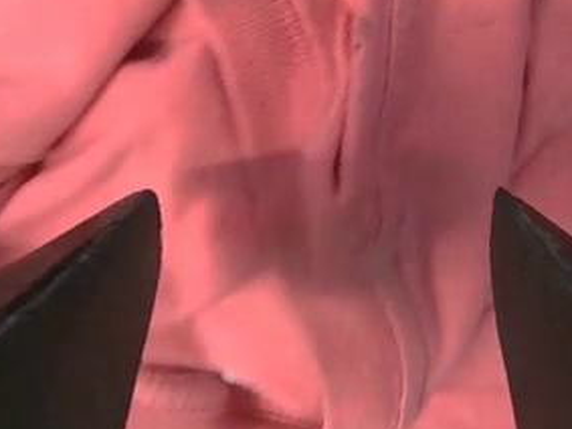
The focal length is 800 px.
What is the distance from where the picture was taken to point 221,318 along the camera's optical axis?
18.2 cm

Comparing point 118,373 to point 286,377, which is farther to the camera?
point 286,377

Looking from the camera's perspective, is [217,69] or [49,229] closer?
[217,69]

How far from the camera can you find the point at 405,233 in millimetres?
156

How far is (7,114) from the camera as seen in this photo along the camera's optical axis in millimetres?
156

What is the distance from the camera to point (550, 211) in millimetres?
169

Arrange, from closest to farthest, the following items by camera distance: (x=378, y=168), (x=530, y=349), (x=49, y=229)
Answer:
(x=530, y=349)
(x=378, y=168)
(x=49, y=229)

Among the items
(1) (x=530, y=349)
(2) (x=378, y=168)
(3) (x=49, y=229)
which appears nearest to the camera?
(1) (x=530, y=349)

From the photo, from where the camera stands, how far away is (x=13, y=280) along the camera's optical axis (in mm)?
105

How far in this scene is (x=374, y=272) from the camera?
157mm

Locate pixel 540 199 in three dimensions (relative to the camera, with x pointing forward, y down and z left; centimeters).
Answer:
(16.8, -0.3, -5.5)

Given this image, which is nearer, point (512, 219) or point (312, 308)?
point (512, 219)

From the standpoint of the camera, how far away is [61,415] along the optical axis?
0.351 ft

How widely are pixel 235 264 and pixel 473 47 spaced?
6.4 centimetres

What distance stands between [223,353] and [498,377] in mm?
76

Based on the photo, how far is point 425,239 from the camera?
6.26 inches

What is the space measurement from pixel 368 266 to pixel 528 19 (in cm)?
5.8

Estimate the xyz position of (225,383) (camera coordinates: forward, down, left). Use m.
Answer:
(0.210, 0.042, 0.015)

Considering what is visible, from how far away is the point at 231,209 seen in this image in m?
0.16

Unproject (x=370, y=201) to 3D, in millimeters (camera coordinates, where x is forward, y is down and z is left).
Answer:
(148, -3, -16)

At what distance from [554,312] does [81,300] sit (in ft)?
0.21

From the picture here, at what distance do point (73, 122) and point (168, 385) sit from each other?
0.242 feet

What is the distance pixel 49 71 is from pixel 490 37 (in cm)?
8.5
